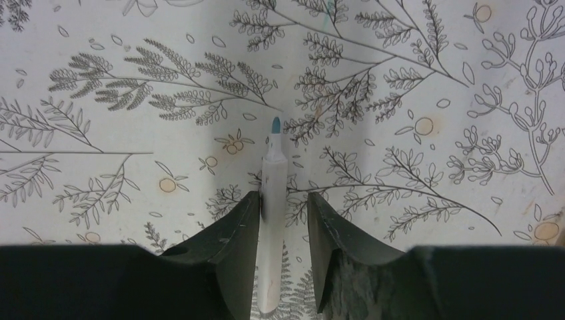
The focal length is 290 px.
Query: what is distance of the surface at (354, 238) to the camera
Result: The surface at (354, 238) sits 8.7 cm from the camera.
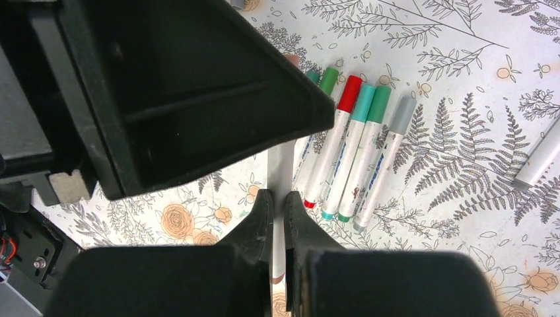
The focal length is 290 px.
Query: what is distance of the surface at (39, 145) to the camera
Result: The surface at (39, 145) sits 7.0 cm from the camera.
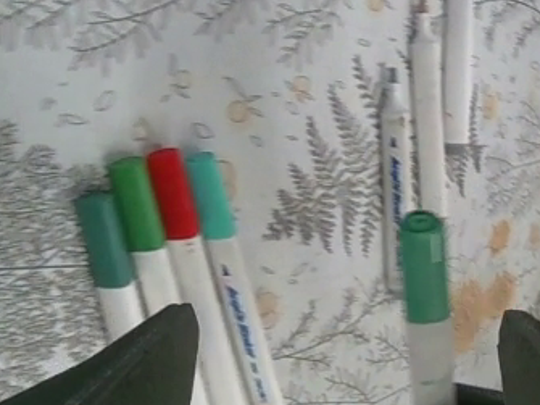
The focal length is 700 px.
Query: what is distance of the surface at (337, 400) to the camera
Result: The surface at (337, 400) sits 32.7 cm from the camera.
